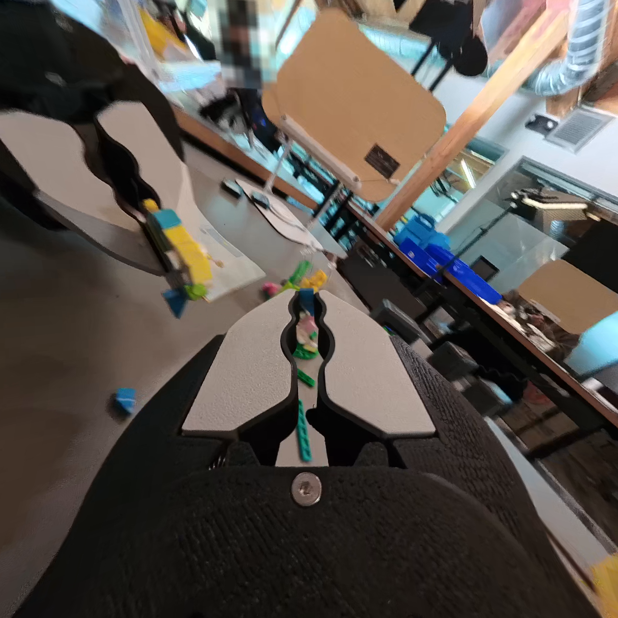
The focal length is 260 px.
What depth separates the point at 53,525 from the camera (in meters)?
0.096

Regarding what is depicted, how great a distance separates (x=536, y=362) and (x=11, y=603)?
72.00 inches

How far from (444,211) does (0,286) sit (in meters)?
4.591

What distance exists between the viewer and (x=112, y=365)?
148 mm

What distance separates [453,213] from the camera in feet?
12.045

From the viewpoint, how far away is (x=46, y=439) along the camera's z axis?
0.362ft

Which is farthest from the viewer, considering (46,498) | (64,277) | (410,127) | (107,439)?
(410,127)

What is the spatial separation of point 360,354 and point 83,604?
75 mm

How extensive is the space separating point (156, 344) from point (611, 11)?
334.8 cm

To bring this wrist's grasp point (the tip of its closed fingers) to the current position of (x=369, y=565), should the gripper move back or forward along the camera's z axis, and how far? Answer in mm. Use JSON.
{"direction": "back", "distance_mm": 104}

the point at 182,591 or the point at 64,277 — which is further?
the point at 64,277

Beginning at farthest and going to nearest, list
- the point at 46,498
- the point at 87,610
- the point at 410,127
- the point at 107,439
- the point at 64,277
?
the point at 410,127 > the point at 64,277 > the point at 107,439 > the point at 46,498 > the point at 87,610

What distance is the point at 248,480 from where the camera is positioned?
0.051 meters

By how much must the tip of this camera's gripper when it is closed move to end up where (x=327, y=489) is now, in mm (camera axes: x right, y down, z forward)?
(4, 43, -94)

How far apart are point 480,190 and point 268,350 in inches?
174.64

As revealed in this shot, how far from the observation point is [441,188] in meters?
3.942

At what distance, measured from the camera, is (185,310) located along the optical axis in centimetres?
21.4

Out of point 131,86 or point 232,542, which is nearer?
point 232,542

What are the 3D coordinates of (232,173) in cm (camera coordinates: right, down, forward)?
(-18.8, -33.0, 63.4)

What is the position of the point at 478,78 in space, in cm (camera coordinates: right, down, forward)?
(216.1, -294.0, 330.6)

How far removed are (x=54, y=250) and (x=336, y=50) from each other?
622 millimetres

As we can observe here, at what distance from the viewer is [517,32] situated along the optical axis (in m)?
2.258

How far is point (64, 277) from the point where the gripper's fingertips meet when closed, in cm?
16.0

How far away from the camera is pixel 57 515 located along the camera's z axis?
3.85 inches

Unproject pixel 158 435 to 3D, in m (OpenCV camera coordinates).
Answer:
(-0.037, 0.031, 0.063)

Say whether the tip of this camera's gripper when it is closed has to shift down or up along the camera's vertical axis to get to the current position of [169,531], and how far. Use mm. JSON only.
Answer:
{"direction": "down", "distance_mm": 46}

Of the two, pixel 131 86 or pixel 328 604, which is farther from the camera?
pixel 131 86
